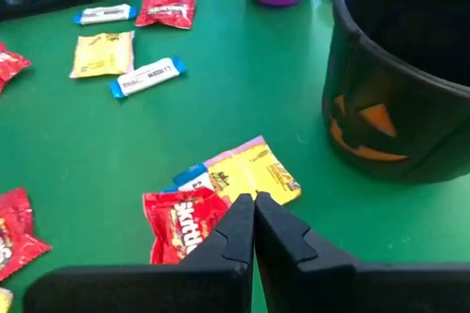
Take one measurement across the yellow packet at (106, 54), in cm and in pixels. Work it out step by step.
Physical span ≈ 8.1 cm
Opposite edges: (74, 56), (133, 53)
Span in the image = √((133 − 74)² + (56 − 53)²) = 59 px
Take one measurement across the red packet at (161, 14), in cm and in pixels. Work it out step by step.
Physical span ≈ 8.2 cm
Opposite edges: (139, 14), (193, 14)
Span in the image = 193 − 139 = 54 px
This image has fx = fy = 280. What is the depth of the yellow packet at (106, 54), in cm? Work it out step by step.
Distance = focal length × physical span ÷ span in the image = 280 × 8.1 ÷ 59 = 38.4 cm
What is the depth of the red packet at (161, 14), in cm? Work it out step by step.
Distance = focal length × physical span ÷ span in the image = 280 × 8.2 ÷ 54 = 42.5 cm
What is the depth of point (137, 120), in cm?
32.5
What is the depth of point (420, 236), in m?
0.239
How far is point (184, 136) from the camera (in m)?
0.309
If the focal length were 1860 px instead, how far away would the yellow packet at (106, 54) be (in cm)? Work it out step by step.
Distance = focal length × physical span ÷ span in the image = 1860 × 8.1 ÷ 59 = 255.4 cm
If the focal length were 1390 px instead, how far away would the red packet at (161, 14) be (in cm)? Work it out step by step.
Distance = focal length × physical span ÷ span in the image = 1390 × 8.2 ÷ 54 = 211.1 cm
